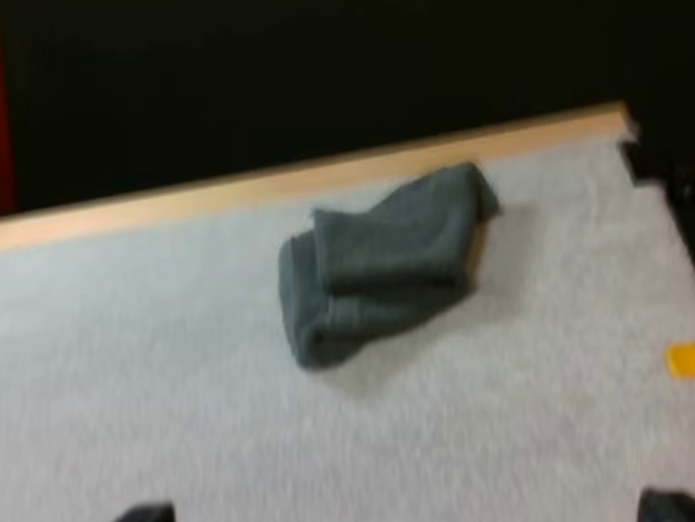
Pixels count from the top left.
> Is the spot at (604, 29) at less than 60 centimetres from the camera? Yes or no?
no
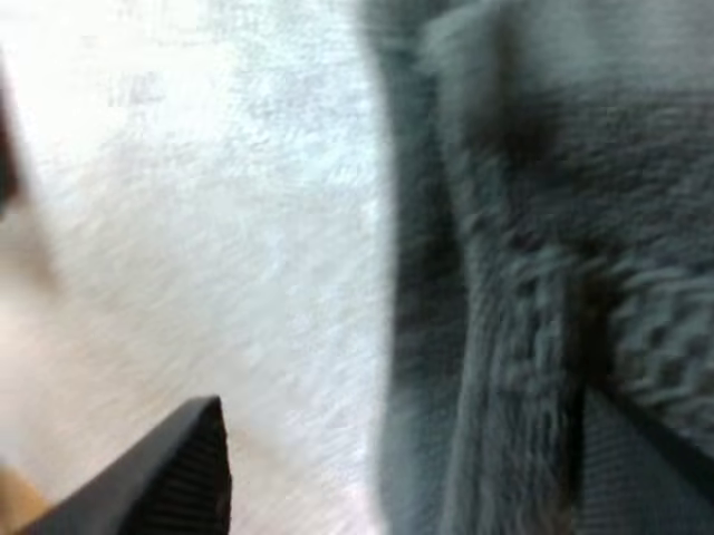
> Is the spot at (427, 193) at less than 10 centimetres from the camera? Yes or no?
no
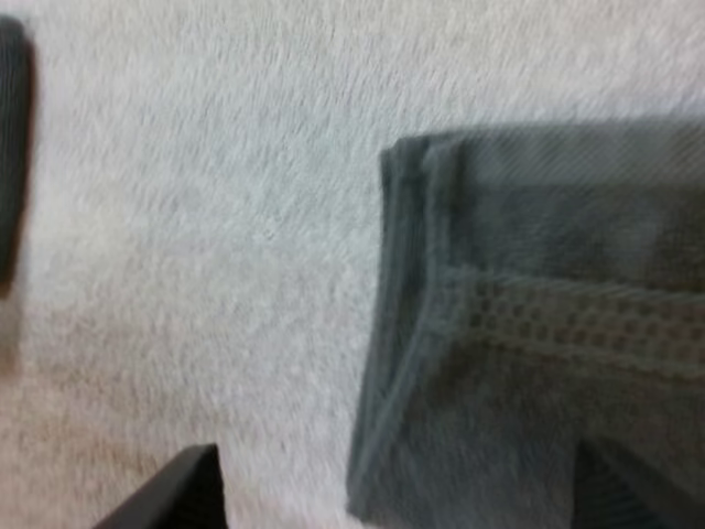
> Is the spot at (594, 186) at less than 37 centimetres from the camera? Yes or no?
yes
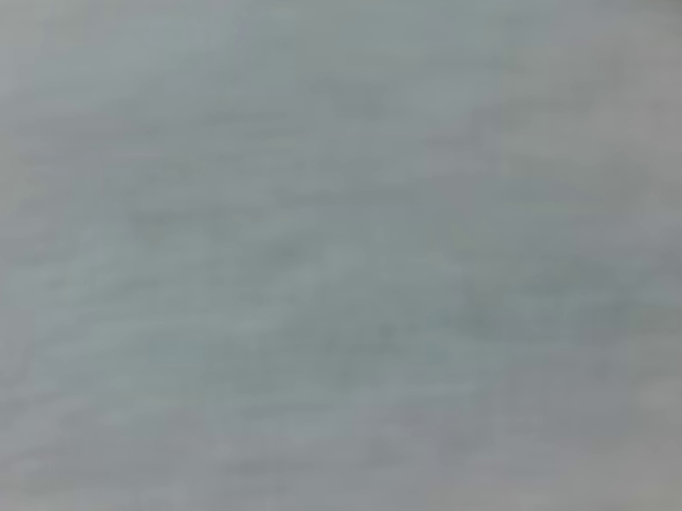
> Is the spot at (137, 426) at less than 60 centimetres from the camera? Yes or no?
yes
